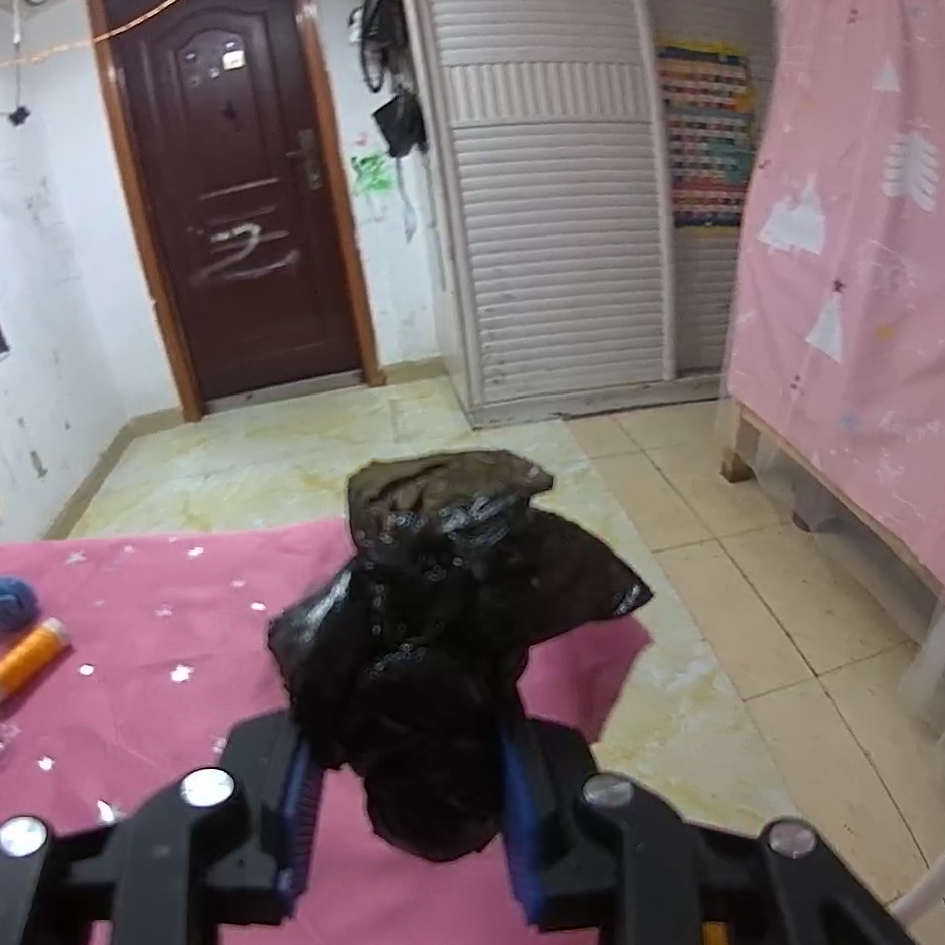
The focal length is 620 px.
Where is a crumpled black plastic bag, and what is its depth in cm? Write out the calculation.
Pixel: (446, 639)
Endpoints: (350, 769), (544, 470)
Span in pixels = sqrt((544 - 350)^2 + (769 - 470)^2) = 356 px
Physical span ≈ 6.2 cm
Distance = focal length * physical span / span in pixels = 620 * 6.2 / 356 = 10.8 cm
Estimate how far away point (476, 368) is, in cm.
202.8
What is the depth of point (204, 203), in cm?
222.1
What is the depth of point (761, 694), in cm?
103.6
